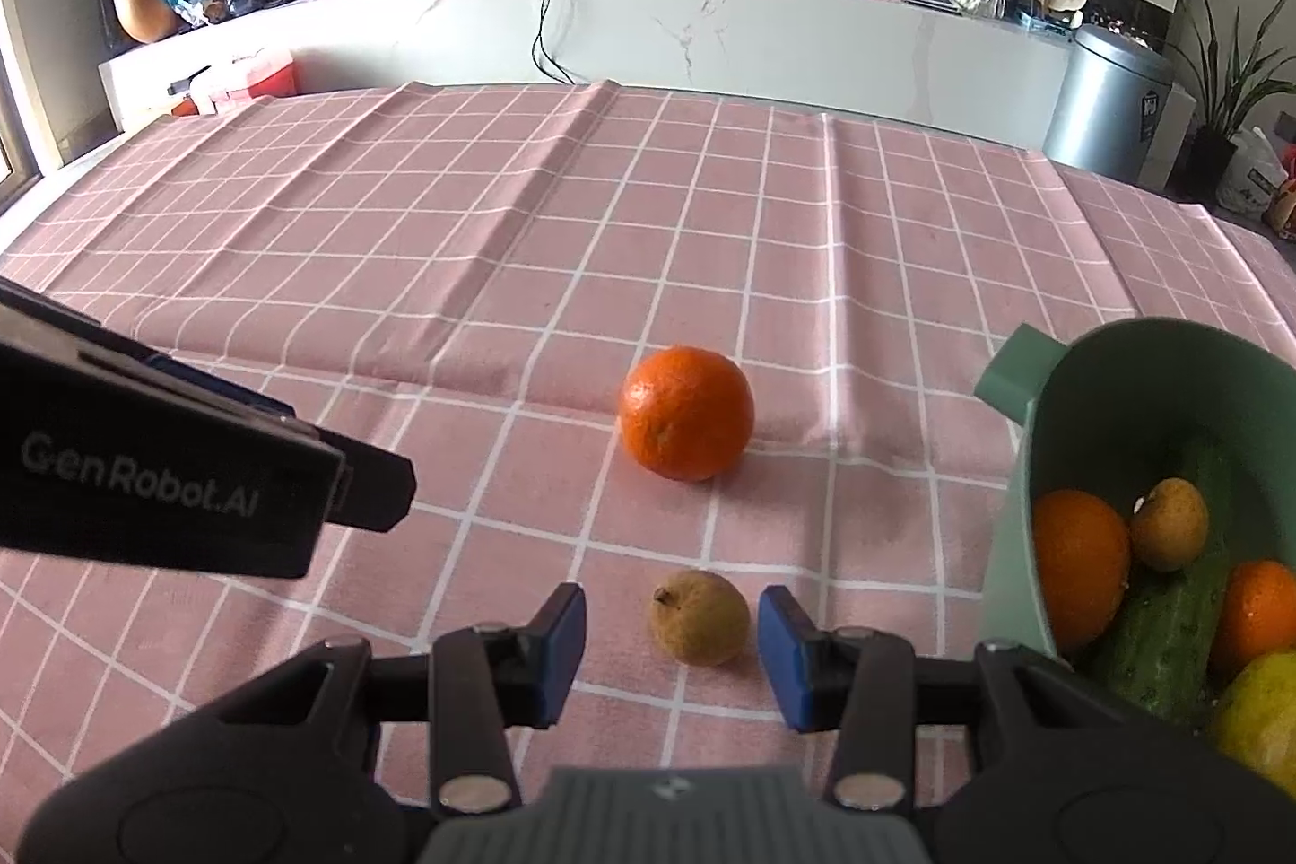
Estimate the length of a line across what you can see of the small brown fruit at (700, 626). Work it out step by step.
Physical span ≈ 2.6 cm
Opposite edges: (700, 570), (700, 667)
Span in the image = 667 - 570 = 97 px
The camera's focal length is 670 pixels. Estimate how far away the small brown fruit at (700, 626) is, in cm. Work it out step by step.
Distance = focal length · physical span / span in the image = 670 · 2.6 / 97 = 18.0 cm
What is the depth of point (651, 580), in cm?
20.0
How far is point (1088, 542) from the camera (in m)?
0.153
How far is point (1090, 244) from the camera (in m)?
0.347
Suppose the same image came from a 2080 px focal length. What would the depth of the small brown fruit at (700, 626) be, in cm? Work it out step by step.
Distance = focal length · physical span / span in the image = 2080 · 2.6 / 97 = 55.8 cm
